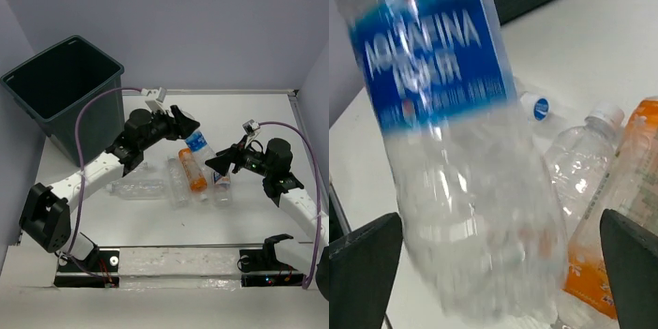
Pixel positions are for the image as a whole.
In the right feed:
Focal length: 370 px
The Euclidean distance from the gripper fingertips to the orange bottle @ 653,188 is 0.17 meters.
